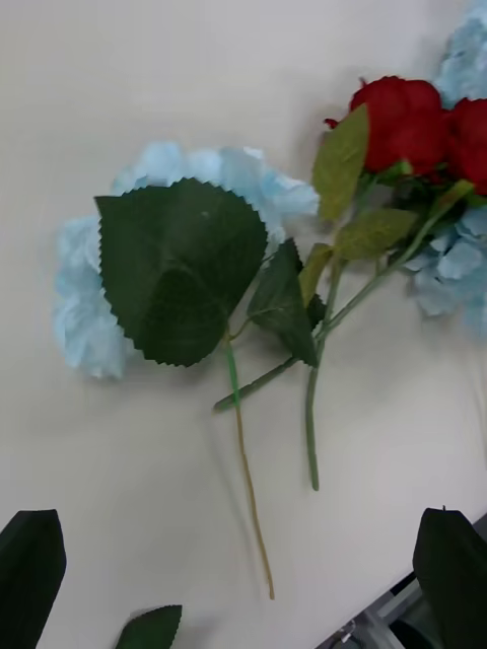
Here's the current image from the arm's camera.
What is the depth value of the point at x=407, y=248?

Seen from the camera, the point at x=407, y=248 lies at a depth of 324 mm.

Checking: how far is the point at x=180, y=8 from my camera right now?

The picture puts the point at x=180, y=8 at a depth of 263 mm.

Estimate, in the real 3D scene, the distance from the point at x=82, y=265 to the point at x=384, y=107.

The actual distance between the point at x=82, y=265 and the point at x=384, y=107 is close to 222 mm.

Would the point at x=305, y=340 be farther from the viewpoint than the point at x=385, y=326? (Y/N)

N.

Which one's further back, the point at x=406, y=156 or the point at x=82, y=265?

Between the point at x=406, y=156 and the point at x=82, y=265, the more distant from the lens is the point at x=406, y=156.

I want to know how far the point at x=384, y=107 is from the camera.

From the look of it, the point at x=384, y=107 is 267 mm from the camera.

